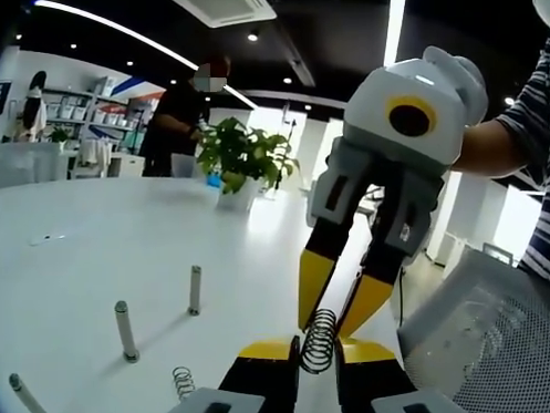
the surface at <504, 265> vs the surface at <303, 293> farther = the surface at <504, 265>
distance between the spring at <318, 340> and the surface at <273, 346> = 3 centimeters
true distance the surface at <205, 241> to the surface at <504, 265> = 52 centimeters
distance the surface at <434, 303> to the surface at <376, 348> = 26 centimeters
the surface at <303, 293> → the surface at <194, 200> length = 80 centimeters
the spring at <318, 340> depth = 11 centimeters
